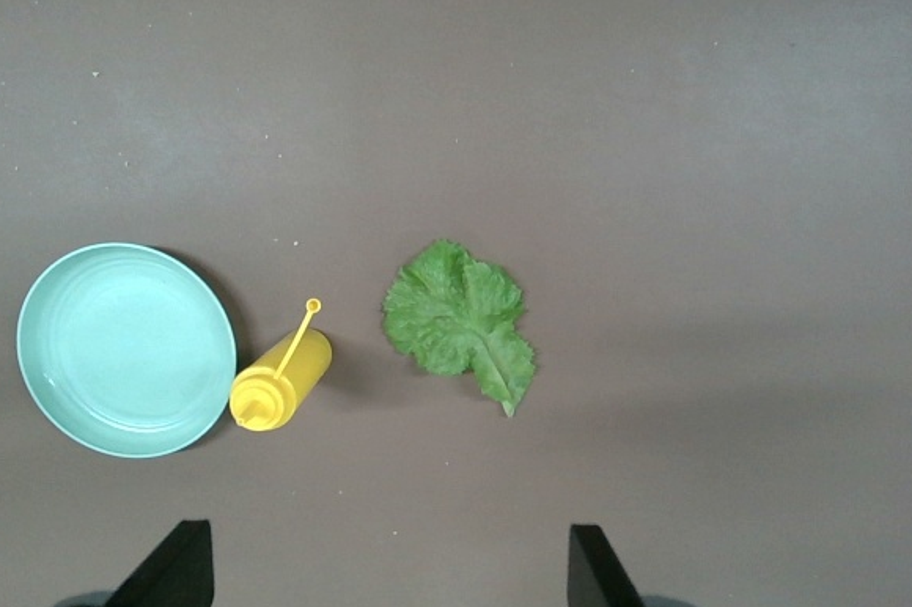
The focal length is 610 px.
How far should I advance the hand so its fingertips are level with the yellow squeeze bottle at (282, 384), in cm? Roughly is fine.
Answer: 25
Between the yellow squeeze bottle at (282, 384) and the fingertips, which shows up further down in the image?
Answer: the fingertips
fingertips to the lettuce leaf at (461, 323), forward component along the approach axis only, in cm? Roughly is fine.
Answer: 38
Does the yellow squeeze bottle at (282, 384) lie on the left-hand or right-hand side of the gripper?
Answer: left
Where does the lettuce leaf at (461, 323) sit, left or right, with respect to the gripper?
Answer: right
